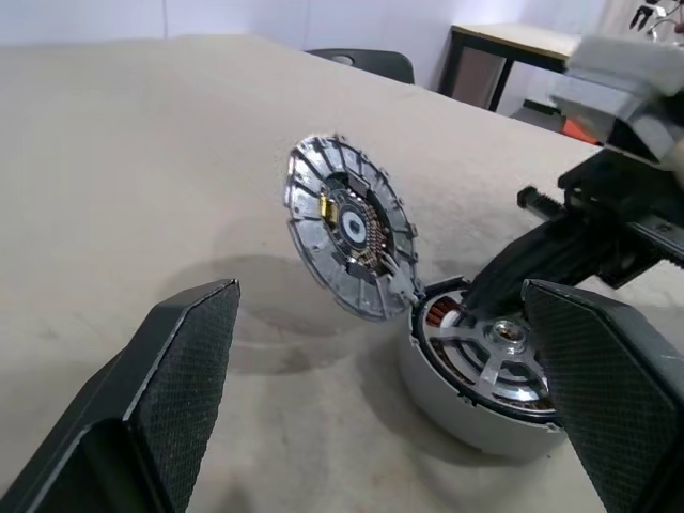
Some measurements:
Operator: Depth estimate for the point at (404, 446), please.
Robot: It's about 17.1 cm away.
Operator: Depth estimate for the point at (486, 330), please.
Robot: It's about 18.6 cm away.
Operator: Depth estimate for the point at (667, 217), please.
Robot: It's about 17.9 cm away.
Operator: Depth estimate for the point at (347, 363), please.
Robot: It's about 20.2 cm away.
